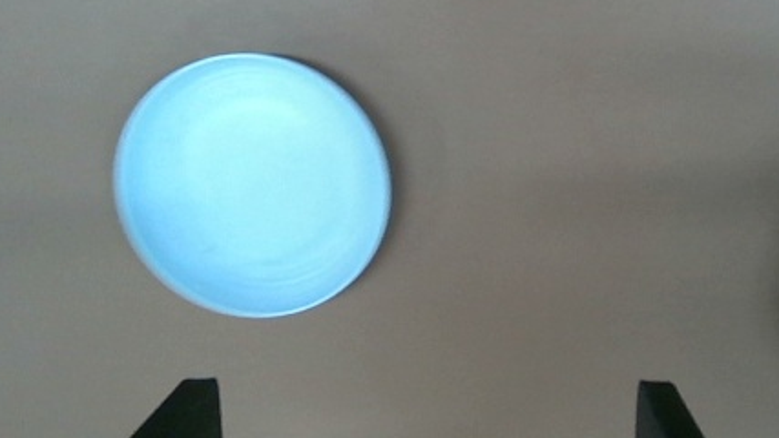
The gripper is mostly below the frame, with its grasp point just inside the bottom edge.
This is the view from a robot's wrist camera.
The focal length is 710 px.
How far forward of the tool tip is the plate at (250, 163), along the tool axis?
(a) 12 centimeters (b) 21 centimeters (c) 37 centimeters
c
Which vertical way does the arm shift, in its camera's picture, to aim straight at the plate at (250, 163)?
(a) up (b) down
a
gripper has to go right for the plate at (250, 163)?
(a) No (b) Yes
a
